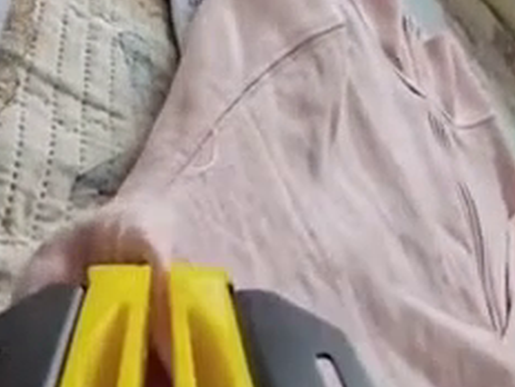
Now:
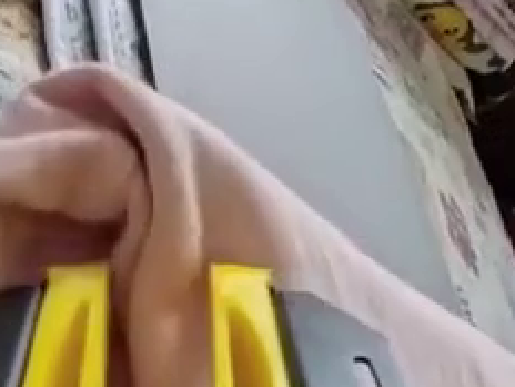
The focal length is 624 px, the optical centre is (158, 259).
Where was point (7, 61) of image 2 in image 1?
[142, 30]
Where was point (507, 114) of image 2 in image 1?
out of view
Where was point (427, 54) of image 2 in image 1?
out of view
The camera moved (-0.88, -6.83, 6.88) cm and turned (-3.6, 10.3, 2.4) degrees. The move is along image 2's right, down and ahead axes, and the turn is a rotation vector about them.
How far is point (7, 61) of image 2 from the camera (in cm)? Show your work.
Match in image 1: (142, 30)
Lens distortion: too large to triangulate
Estimated depth: about 29.2 cm
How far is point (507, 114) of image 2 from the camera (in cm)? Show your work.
Match in image 1: out of view, so can't triangulate
Estimated depth: about 206.6 cm
